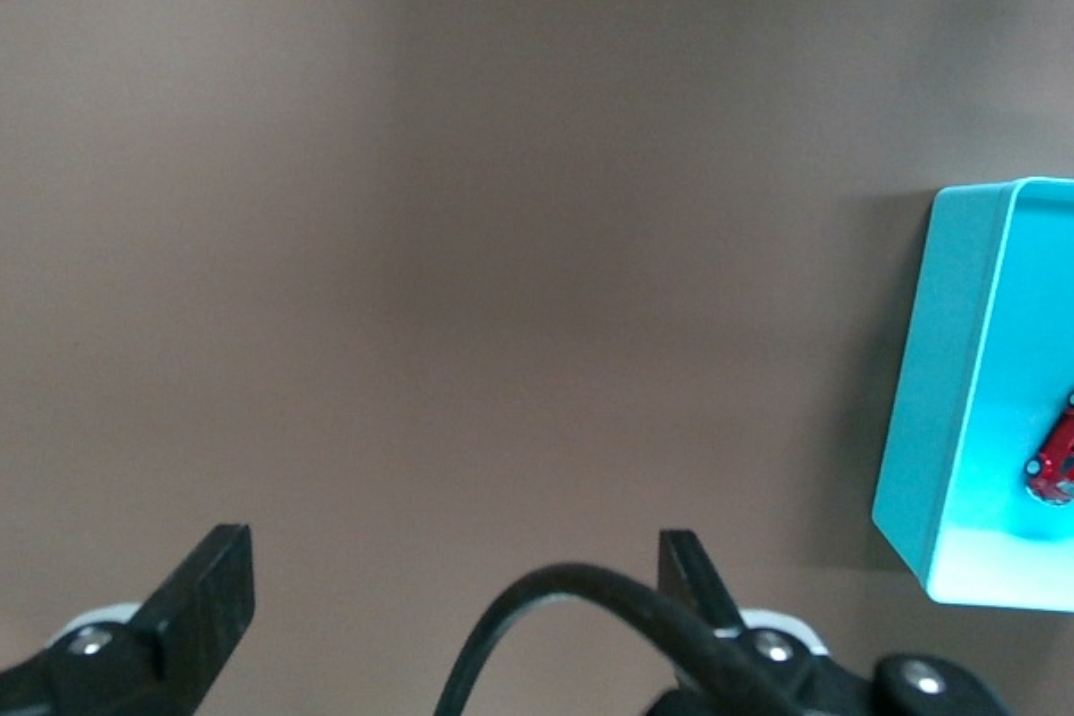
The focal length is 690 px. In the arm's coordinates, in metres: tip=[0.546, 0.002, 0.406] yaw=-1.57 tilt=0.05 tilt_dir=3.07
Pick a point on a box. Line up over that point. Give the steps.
Box: at (967, 399)
Spot straight below the gripper: (488, 296)
Offset right in the picture ≈ 0.312 m
Offset up in the picture ≈ -0.060 m
Picture right, in the arm's axes = (cos(yaw), sin(yaw)) = (cos(-1.57), sin(-1.57)) = (0.001, -1.000)
Picture up, in the arm's axes = (-sin(yaw), cos(yaw)) = (1.000, 0.001)
Move = offset right × picture right + offset up × picture up = 0.312 × (0.001, -1.000) + (-0.060) × (1.000, 0.001) = (-0.060, -0.312) m
Goal = tip + move = (0.546, 0.002) + (-0.060, -0.312) = (0.486, -0.310) m
Distance to move = √((-0.060)² + (-0.312)²) = 0.318 m
Lined up to begin with (within 0.02 m)? 0.318 ≥ 0.02, so no
